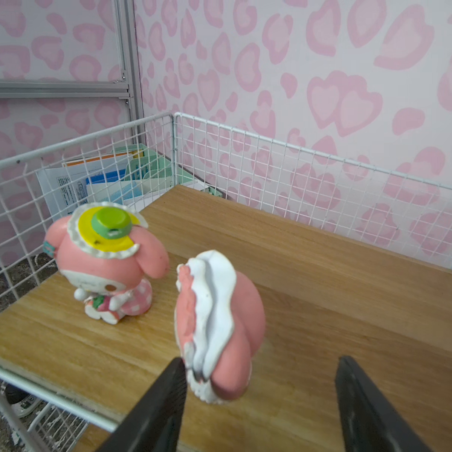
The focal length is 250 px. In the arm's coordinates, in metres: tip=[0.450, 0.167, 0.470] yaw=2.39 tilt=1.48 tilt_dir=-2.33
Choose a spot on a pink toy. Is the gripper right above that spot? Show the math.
Pink toy: pixel (219, 324)
Going straight down, the gripper lands at: (246, 420)
Error right in the picture: about -0.018 m
Error up in the picture: about 0.003 m
Picture right, in the arm's axes = (cos(yaw), sin(yaw)) = (cos(2.39), sin(2.39)) = (-0.731, 0.683)
Picture up, in the arm's axes = (-sin(yaw), cos(yaw)) = (-0.683, -0.731)
Move = error right * picture right + error up * picture up = -0.018 * (-0.731, 0.683) + 0.003 * (-0.683, -0.731) = (0.011, -0.014) m
Goal = tip + move = (0.450, 0.167) + (0.011, -0.014) = (0.461, 0.153) m
Distance to move = sqrt(0.011^2 + (-0.014)^2) = 0.018 m
Lined up (within 0.02 m)? 0.018 < 0.02, so yes
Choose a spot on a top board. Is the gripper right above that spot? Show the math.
Top board: pixel (351, 273)
Going straight down, the gripper lands at: (246, 420)
Error right in the picture: about 0.080 m
Error up in the picture: about 0.103 m
Picture right, in the arm's axes = (cos(yaw), sin(yaw)) = (cos(2.39), sin(2.39)) = (-0.731, 0.683)
Picture up, in the arm's axes = (-sin(yaw), cos(yaw)) = (-0.683, -0.731)
Move = error right * picture right + error up * picture up = 0.080 * (-0.731, 0.683) + 0.103 * (-0.683, -0.731) = (-0.129, -0.021) m
Goal = tip + move = (0.450, 0.167) + (-0.129, -0.021) = (0.321, 0.146) m
Distance to move = sqrt((-0.129)^2 + (-0.021)^2) = 0.131 m
Lined up (within 0.02 m)? 0.131 >= 0.02, so no
